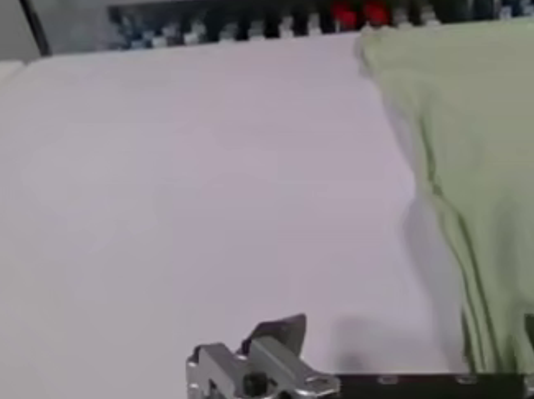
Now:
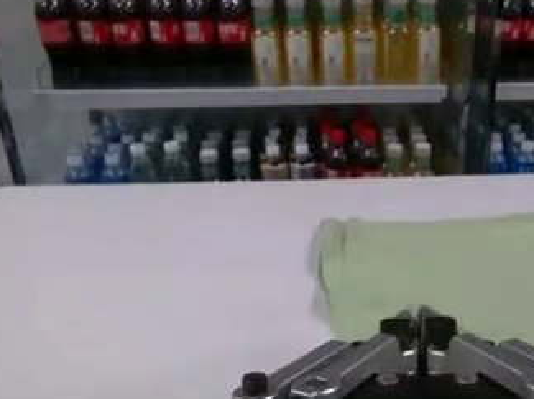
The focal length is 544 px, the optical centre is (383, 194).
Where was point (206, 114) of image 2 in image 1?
[221, 7]
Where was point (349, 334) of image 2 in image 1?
[351, 140]
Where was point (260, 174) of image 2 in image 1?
hidden
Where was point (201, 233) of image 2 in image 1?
[226, 81]
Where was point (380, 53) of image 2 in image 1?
out of view
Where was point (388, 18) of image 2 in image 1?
out of view
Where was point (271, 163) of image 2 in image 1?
hidden
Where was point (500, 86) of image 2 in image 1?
out of view
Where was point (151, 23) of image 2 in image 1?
out of view
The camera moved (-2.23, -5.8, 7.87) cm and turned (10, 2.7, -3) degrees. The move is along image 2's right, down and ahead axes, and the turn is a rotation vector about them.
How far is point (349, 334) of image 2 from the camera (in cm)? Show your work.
Same point in image 1: (351, 140)
Lens distortion: small
Without the rotation = (351, 140) rotated by (-10, -2.7, 3) degrees = (326, 233)
Parallax in y = 233 − 334 = -101 px
Pixels from centre = 233 − 194 = 39 px
Depth = (focal length × move down − pixels from centre × move ahead) / parallax = (544 × (-5.8) − 39 × 7.87) / (-101) = (-3155.2 − 306.93) / (-101) = -3462.13 / (-101) = 34.3 cm
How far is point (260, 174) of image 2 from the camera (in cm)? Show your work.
Same point in image 1: hidden, so can't triangulate
Depth by eye ≈ 129.6 cm
